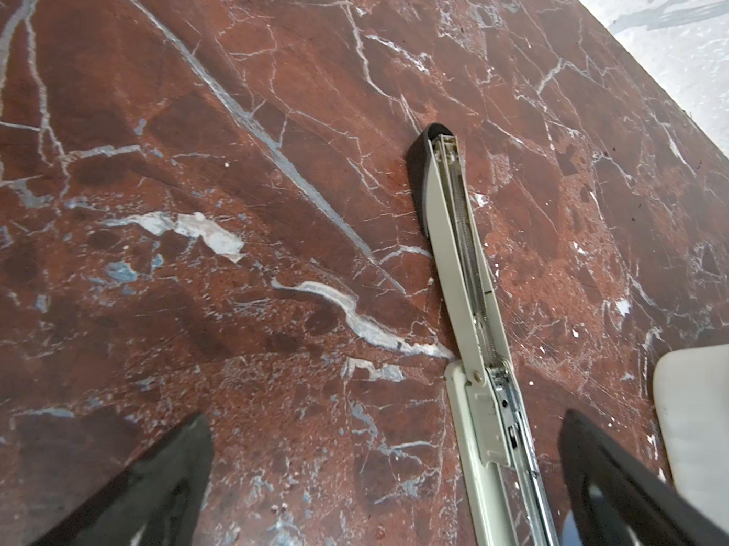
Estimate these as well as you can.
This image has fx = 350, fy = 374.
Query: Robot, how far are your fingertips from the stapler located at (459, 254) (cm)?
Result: Something like 12.7 cm.
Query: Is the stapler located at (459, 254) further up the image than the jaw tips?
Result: Yes.
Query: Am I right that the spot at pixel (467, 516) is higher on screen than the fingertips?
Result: No.
